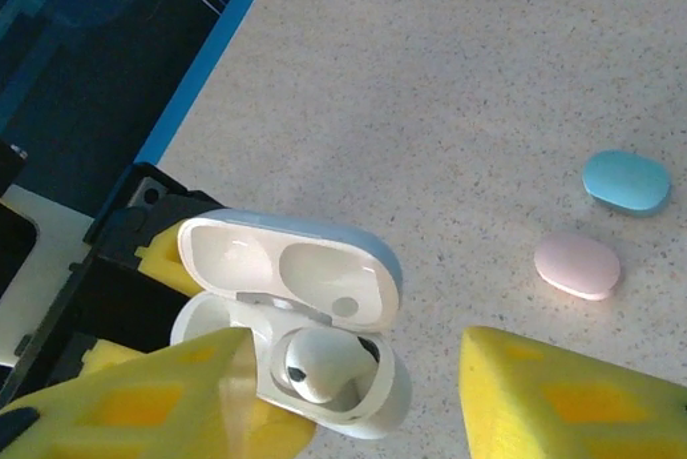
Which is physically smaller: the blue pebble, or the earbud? The earbud.
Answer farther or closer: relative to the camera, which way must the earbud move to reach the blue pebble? Farther.
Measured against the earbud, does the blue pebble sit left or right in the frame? Right.
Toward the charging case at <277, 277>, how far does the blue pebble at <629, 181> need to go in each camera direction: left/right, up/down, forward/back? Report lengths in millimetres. Left 219 millimetres / down 11 millimetres / back 255 millimetres.
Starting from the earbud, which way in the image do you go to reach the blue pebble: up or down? Up.
